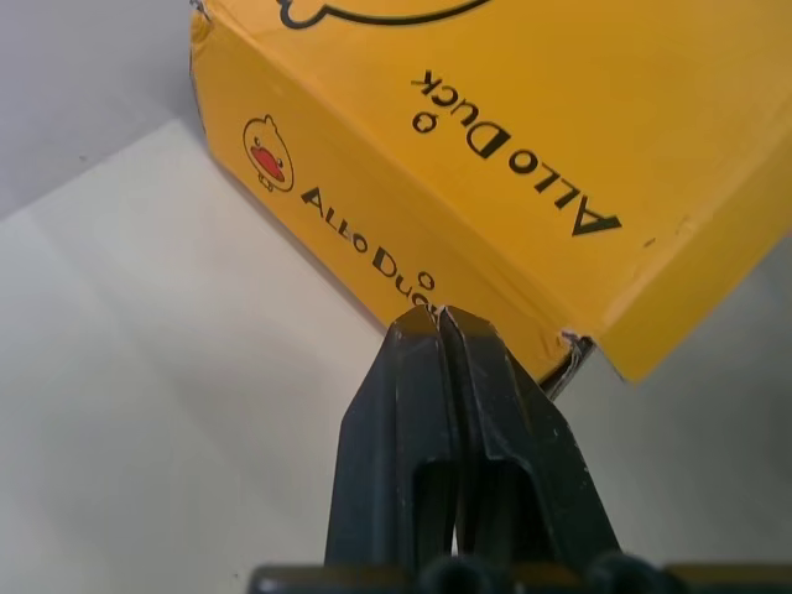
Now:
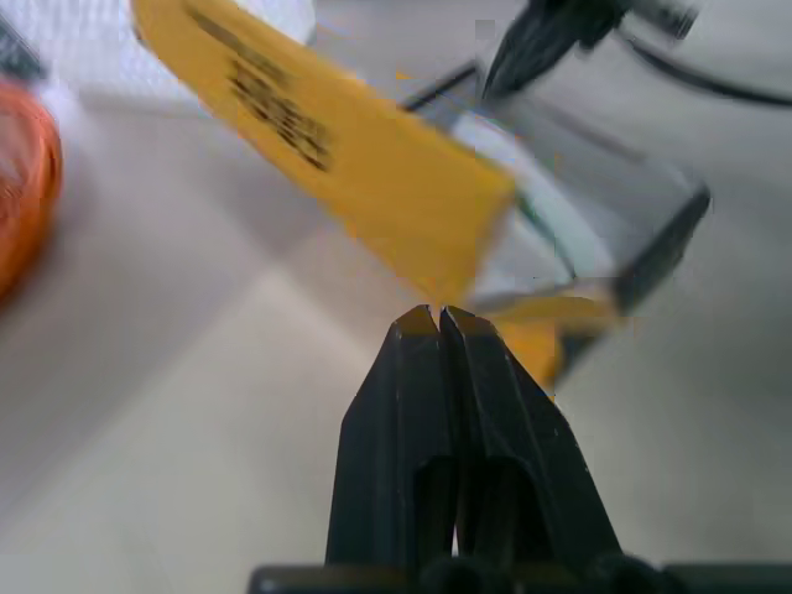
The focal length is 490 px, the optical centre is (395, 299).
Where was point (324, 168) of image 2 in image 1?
moved
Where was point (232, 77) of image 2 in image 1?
out of view
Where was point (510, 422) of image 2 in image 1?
on the gripper
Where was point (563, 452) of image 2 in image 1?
on the gripper
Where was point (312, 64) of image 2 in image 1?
out of view
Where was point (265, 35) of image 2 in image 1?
out of view
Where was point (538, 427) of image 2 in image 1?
on the gripper
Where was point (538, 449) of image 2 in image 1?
on the gripper
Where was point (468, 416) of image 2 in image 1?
on the gripper
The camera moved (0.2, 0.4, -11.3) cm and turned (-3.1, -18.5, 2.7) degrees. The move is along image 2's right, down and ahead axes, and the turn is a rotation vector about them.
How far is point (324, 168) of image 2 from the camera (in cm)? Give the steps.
In image 1: it moved, so can't triangulate
Estimated depth ≈ 16.6 cm
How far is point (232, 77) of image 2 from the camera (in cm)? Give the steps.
In image 1: out of view, so can't triangulate
Estimated depth ≈ 18.3 cm
